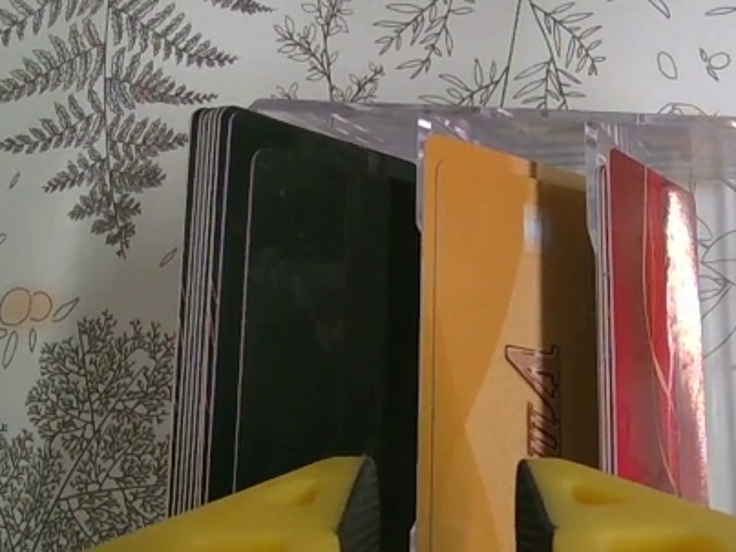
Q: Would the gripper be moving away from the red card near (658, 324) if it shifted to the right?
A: No
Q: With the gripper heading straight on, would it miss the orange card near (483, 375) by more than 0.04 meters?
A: No
